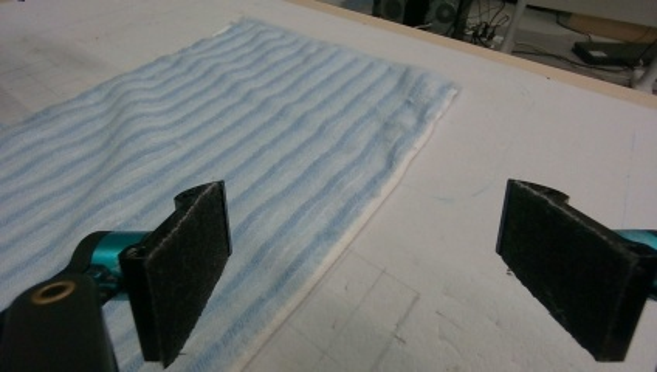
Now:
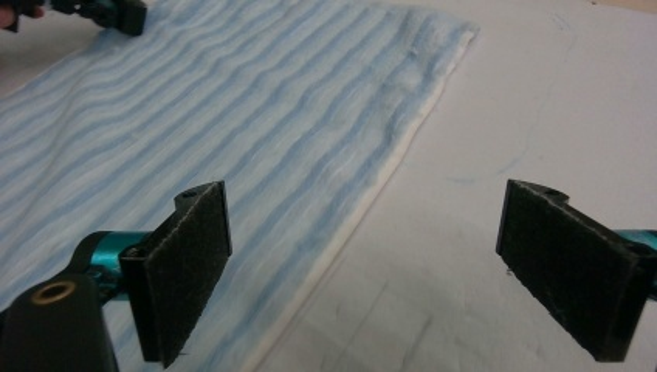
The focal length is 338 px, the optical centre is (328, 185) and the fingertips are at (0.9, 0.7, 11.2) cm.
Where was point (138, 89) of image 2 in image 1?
[179, 107]
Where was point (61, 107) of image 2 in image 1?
[110, 115]
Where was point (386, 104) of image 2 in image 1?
[388, 137]
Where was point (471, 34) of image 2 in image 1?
[455, 92]
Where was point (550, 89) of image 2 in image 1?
[514, 138]
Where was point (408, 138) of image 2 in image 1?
[405, 165]
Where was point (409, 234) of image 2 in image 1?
[404, 235]
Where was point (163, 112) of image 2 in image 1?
[202, 127]
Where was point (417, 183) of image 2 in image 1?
[411, 198]
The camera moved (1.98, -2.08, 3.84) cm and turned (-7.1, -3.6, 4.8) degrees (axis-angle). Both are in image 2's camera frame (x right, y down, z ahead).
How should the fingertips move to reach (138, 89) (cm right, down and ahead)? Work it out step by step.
In image 1: (179, 107)
Lens distortion: small
Without the rotation = (179, 107) rotated by (7.1, 3.6, -4.8) degrees = (191, 76)
Shift in x = 191 − 138 = 53 px
Pixels from centre = 191 − 328 = -137 px
Depth = (focal length × move right − pixels from centre × move ahead) ÷ shift = (338 × 1.98 − (-137) × 3.84) ÷ 53 = (669.24 − (-526.08)) ÷ 53 = 1195.32 ÷ 53 = 22.6 cm
Right of the camera = (x − centre x) × depth ÷ focal length = (138 − 328) × 22.6 ÷ 338 = -12.7 cm
Down from the camera = (y − centre y) × depth ÷ focal length = (89 − 185) × 22.6 ÷ 338 = -6.4 cm
Offset = (right, down, depth) − fingertips = (-12.7, -6.4, 22.6) − (0.9, 0.7, 11.2) = (-13.6, -7.1, 11.4) cm
If I closed now, would that point be between the fingertips? no
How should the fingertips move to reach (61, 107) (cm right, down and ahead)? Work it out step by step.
In image 1: (110, 115)
Lens distortion: small
Without the rotation = (110, 115) rotated by (7.1, 3.6, -4.8) degrees = (126, 91)
Shift in x = 126 − 61 = 65 px
Pixels from centre = 126 − 328 = -202 px
Depth = (focal length × move right − pixels from centre × move ahead) ÷ shift = (338 × 1.98 − (-202) × 3.84) ÷ 65 = (669.24 − (-775.68)) ÷ 65 = 1444.92 ÷ 65 = 22.2 cm
Right of the camera ≈ -17.7 cm
Down from the camera ≈ -5.2 cm
Offset = (right, down, depth) − fingertips = (-17.7, -5.2, 22.2) − (0.9, 0.7, 11.2) = (-18.6, -5.9, 11.0) cm
If I closed now, would that point be between the fingertips? no
